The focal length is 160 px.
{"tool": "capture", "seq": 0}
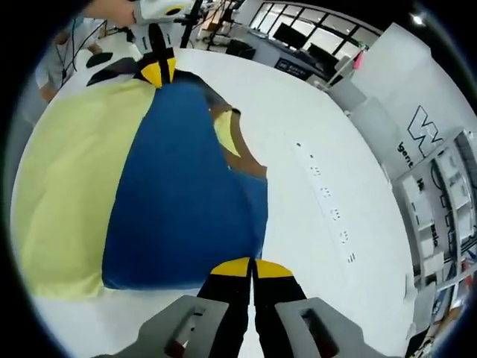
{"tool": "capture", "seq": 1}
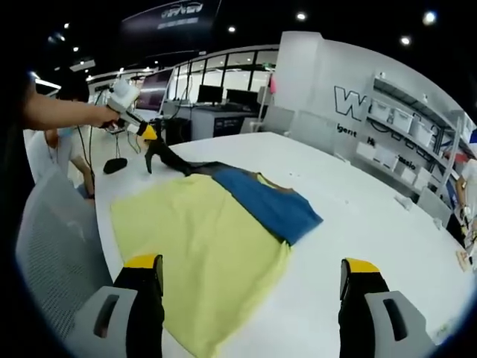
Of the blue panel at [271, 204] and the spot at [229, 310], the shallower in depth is the spot at [229, 310].
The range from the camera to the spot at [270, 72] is 2221 mm.
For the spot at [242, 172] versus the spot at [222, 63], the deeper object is the spot at [222, 63].
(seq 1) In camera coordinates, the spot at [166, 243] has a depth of 238 mm.
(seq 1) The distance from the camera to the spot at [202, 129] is 2292 mm.
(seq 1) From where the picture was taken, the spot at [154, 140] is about 368 mm away.
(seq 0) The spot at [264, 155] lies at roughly 227 mm from the camera.
